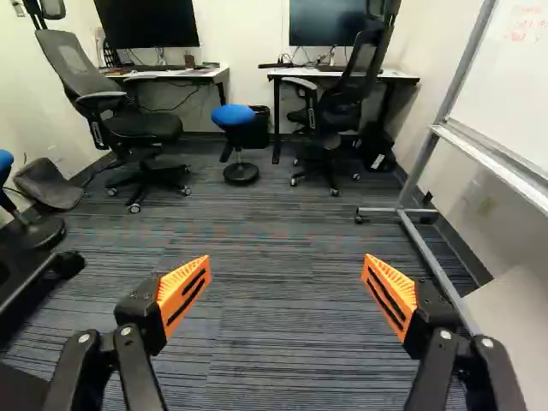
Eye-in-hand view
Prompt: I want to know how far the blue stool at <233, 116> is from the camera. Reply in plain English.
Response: The blue stool at <233, 116> has a depth from the camera of 1.44 metres.

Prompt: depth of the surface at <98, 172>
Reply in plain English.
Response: The range from the camera to the surface at <98, 172> is 1.96 metres.

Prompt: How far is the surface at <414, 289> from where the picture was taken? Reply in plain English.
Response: The z-distance from the camera to the surface at <414, 289> is 0.13 metres.

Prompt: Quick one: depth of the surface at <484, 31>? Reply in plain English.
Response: The picture puts the surface at <484, 31> at a depth of 0.77 metres.

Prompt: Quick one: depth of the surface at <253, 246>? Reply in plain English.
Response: Along the camera's viewing axis, the surface at <253, 246> is 1.31 metres out.

